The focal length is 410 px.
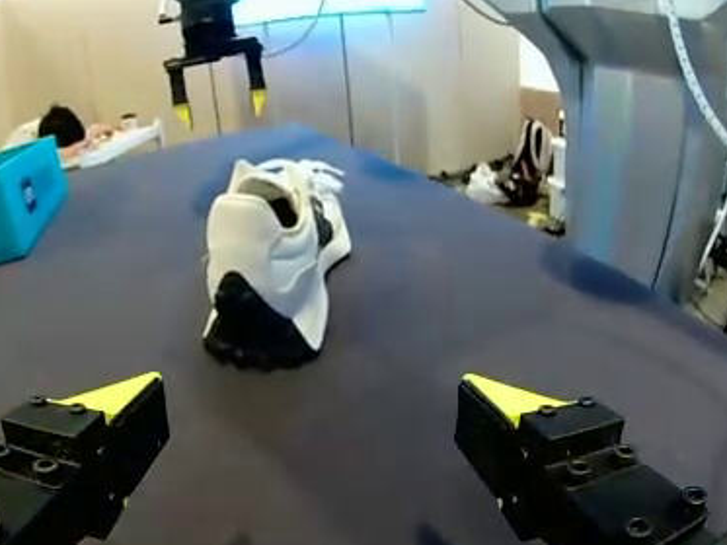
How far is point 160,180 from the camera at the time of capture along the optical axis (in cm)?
75.4

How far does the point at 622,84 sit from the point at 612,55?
5.0cm

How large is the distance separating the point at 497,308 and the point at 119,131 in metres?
2.095

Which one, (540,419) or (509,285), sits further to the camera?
(509,285)

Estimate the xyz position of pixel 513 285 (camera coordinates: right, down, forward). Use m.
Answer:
(0.141, 0.014, 0.369)

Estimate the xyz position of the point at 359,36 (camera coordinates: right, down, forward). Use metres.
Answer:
(0.007, -1.358, 2.102)

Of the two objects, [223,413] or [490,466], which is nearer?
[490,466]

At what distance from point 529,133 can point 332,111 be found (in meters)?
1.522

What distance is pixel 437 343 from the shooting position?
30.8cm

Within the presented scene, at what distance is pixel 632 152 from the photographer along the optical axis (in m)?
0.556

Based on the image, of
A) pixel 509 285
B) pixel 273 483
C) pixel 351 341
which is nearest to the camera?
pixel 273 483

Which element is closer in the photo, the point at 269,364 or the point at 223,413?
the point at 223,413

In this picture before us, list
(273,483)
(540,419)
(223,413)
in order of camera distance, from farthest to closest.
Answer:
(223,413) → (273,483) → (540,419)

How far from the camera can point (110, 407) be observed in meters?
0.073

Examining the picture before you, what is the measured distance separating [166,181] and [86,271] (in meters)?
0.374

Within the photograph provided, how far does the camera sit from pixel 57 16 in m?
1.592

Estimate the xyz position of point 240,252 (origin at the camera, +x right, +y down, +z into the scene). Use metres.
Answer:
(-0.076, -0.012, 0.249)

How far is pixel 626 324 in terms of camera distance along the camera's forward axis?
302 millimetres

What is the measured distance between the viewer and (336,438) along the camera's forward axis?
0.234 metres

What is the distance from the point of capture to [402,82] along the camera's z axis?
7.760ft

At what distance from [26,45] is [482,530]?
9.775 feet

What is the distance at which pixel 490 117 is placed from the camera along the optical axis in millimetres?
2808

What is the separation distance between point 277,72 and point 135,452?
234.7 cm
